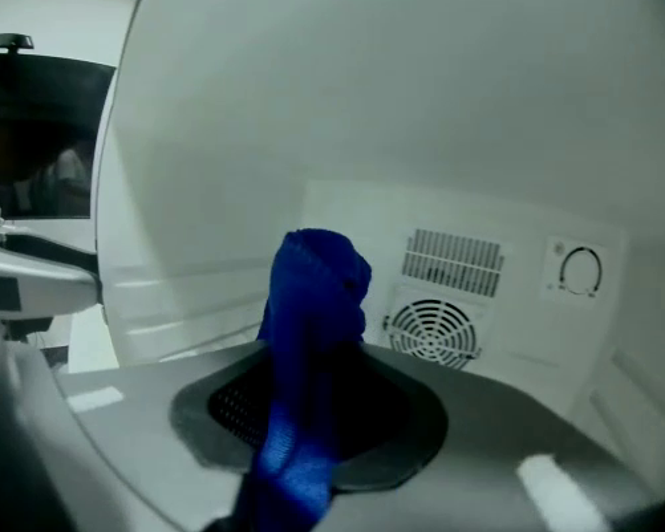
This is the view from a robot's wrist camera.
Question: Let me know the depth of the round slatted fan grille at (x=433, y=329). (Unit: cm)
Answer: 17.7 cm

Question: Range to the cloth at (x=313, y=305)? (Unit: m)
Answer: 0.094 m

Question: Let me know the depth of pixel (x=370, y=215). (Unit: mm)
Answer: 202 mm

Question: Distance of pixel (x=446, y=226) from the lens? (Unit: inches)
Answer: 6.6 in

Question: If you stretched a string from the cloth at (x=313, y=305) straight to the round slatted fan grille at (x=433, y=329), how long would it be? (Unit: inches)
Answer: 5.4 in

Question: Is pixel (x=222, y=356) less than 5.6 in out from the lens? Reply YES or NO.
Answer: YES

